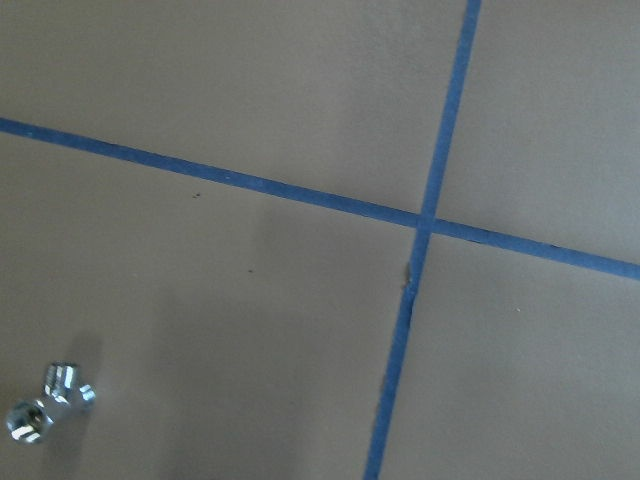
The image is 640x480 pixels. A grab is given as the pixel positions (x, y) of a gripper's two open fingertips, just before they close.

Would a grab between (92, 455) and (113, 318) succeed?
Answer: No

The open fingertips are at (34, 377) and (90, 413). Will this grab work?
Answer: Yes

